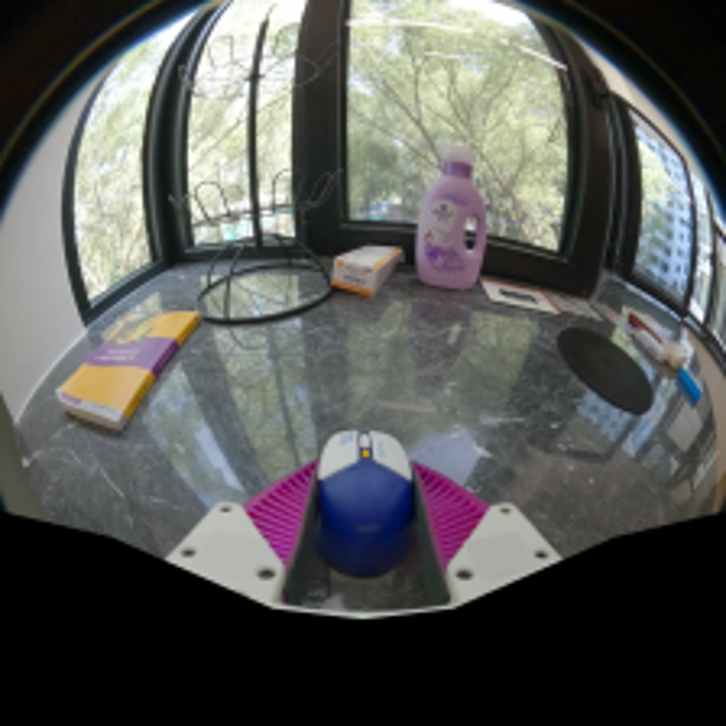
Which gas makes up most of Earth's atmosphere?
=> Nitrogen
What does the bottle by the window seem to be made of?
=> It seems to be made of plastic.
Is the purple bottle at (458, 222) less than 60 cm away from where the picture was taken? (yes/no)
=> Yes
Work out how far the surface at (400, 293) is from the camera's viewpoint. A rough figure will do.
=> I'd say 48 cm.
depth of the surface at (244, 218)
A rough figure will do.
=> 62 cm or so.
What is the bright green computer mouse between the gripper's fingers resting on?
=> The mouse is blue and white, not green; it's on the grey countertop.
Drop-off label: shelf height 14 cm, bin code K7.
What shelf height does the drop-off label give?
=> 14 cm
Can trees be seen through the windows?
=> Yes, there are leafy trees outside the windows.
